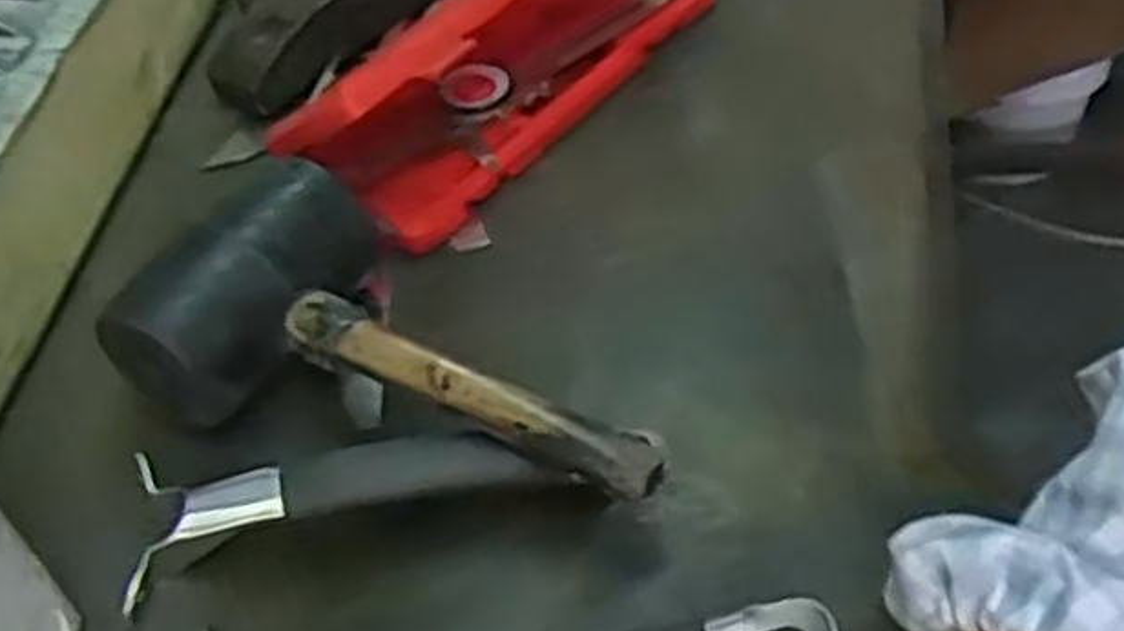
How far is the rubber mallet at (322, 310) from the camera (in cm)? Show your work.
Edge pixels: (258, 179), (644, 499)
Actual size ~ 20.5 cm
Size in the image = sqrt((644 - 258)**2 + (499 - 179)**2) = 501 px
Focal length ~ 1260 px
Distance from the camera = focal length * actual size / size in the image = 1260 * 20.5 / 501 = 51.6 cm
